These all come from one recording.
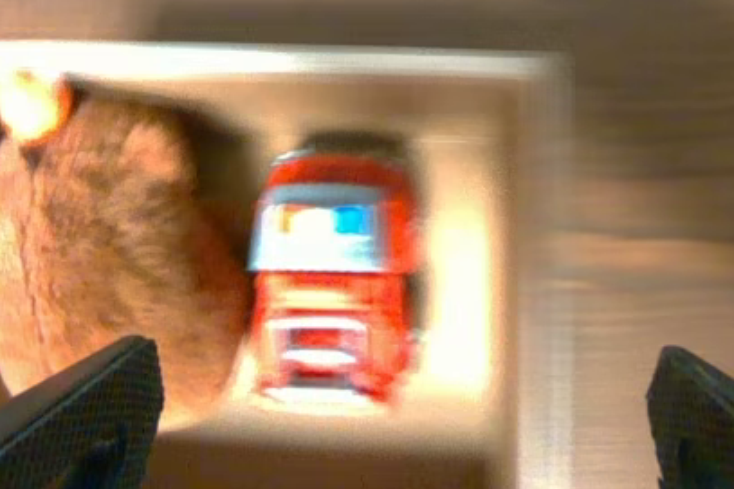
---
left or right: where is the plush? left
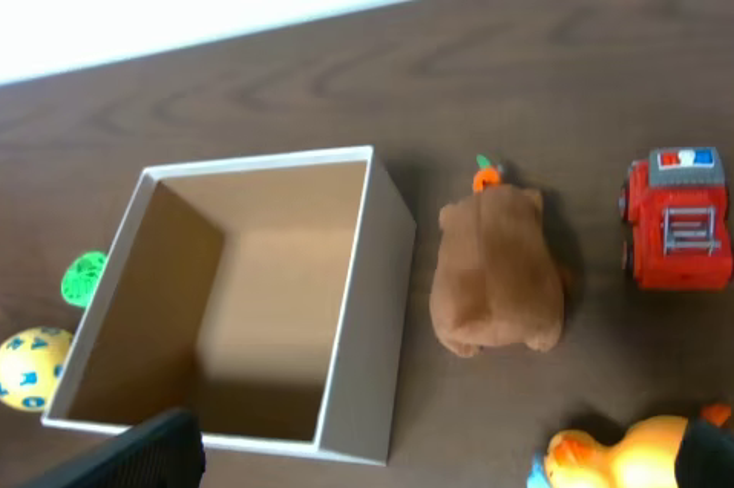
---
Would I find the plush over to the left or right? right
